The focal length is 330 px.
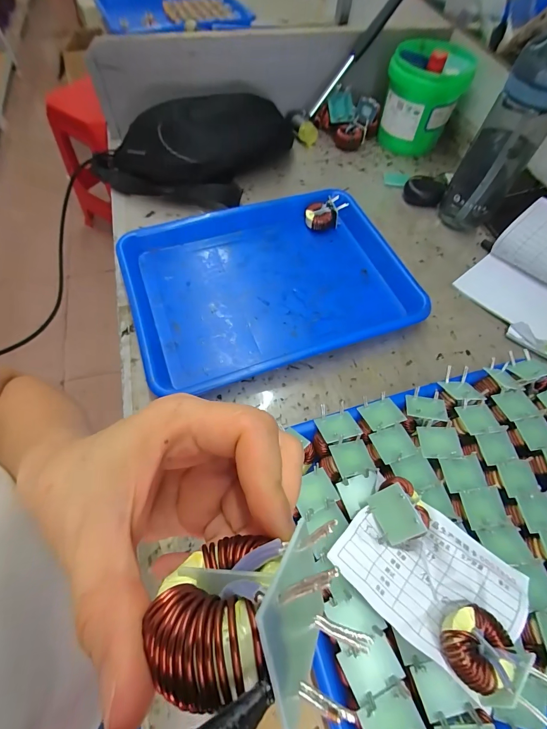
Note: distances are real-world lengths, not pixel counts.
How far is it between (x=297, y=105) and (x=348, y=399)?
21.95 inches

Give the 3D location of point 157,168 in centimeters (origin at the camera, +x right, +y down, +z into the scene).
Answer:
(-17.6, -29.6, 50.0)

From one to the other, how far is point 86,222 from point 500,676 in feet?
6.598

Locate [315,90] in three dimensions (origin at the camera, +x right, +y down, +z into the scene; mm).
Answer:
(72, -469, 569)

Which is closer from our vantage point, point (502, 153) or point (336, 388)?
point (336, 388)

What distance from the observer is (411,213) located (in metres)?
0.507

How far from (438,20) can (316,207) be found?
445 millimetres

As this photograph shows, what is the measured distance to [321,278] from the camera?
0.429 m

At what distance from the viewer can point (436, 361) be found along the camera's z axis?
1.262ft

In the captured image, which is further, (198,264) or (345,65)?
(345,65)

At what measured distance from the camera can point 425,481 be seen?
0.909 ft

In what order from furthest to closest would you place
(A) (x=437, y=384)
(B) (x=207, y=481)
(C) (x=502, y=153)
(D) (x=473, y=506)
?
(C) (x=502, y=153), (A) (x=437, y=384), (D) (x=473, y=506), (B) (x=207, y=481)

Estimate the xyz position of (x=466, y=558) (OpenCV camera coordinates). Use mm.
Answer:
(139, 140, 236)

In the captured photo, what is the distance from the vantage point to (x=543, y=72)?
1.069 ft

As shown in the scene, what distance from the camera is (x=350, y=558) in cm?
23.3

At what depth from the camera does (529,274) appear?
16.93 inches

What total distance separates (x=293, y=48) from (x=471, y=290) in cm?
45.7

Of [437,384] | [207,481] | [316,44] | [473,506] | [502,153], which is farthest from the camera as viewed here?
[316,44]

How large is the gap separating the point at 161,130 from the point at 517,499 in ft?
2.055

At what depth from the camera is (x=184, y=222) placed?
17.37 inches

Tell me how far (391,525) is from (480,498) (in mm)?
93

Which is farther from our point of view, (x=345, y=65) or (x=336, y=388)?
(x=345, y=65)

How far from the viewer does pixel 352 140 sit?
569mm
